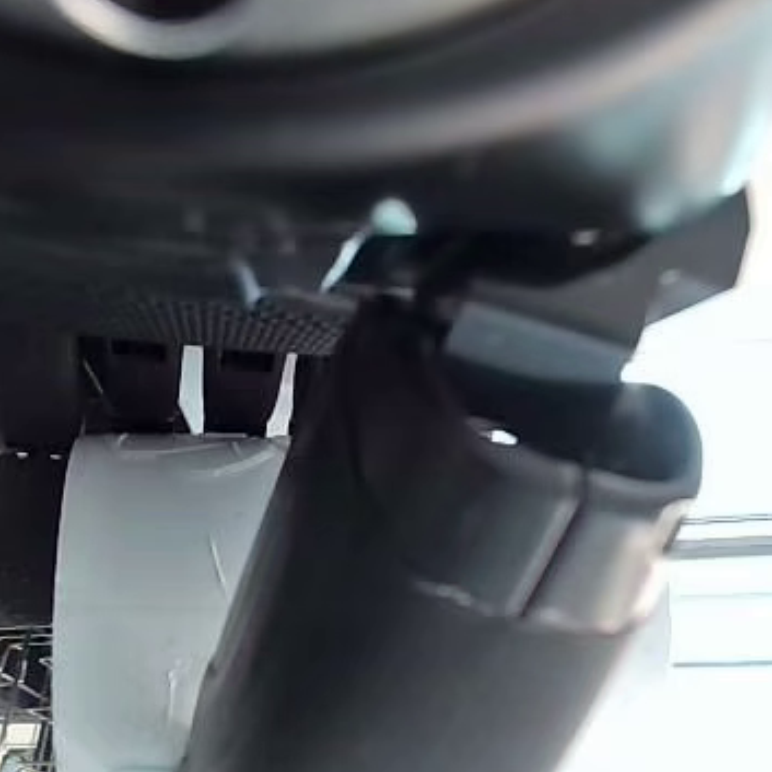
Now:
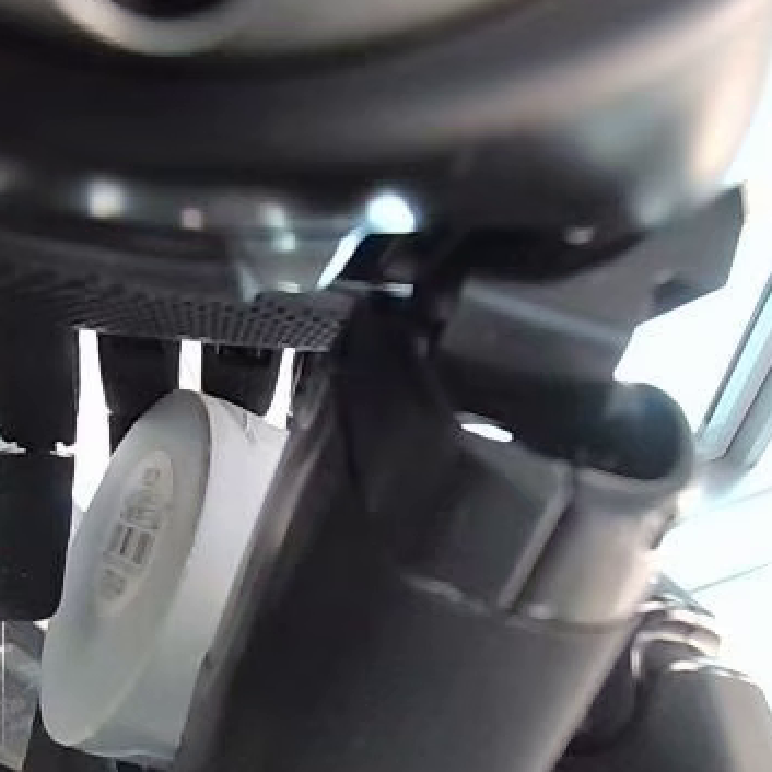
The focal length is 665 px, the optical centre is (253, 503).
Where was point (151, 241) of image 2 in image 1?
on the gripper
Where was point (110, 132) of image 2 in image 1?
on the gripper
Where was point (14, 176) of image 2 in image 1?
on the gripper
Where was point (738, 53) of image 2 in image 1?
on the gripper
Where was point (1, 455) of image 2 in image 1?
on the gripper
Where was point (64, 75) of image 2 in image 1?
on the gripper
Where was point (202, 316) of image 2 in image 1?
on the gripper
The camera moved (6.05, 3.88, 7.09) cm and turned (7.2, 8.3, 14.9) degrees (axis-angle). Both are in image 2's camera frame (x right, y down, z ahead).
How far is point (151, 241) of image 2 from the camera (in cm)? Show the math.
In image 1: it moves with the camera, so can't triangulate
Estimated depth ~ 5.4 cm
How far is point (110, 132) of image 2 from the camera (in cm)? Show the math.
In image 1: it moves with the camera, so can't triangulate
Estimated depth ~ 4.7 cm
